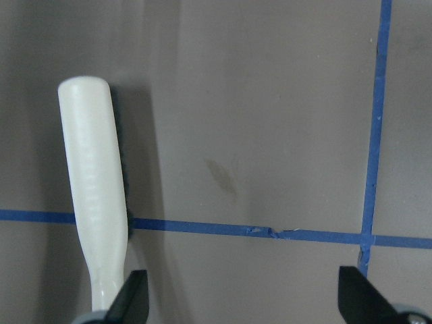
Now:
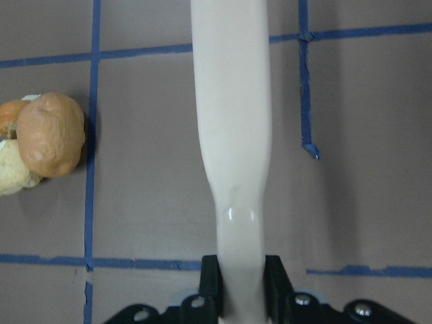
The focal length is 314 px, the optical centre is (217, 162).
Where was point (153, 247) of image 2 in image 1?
out of view
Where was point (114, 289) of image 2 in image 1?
out of view
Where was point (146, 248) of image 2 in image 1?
out of view
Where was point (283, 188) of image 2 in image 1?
out of view
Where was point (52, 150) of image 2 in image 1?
out of view
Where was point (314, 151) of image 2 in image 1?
out of view
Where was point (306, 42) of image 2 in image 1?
out of view
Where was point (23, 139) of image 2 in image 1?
out of view
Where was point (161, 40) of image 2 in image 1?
out of view
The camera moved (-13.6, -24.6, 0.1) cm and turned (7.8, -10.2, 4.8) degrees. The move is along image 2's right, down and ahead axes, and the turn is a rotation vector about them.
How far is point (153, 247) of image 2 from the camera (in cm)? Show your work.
Match in image 1: out of view, so can't triangulate
Depth ≈ 34.1 cm
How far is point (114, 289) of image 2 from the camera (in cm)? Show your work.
Match in image 1: out of view, so can't triangulate
Depth ≈ 34.4 cm
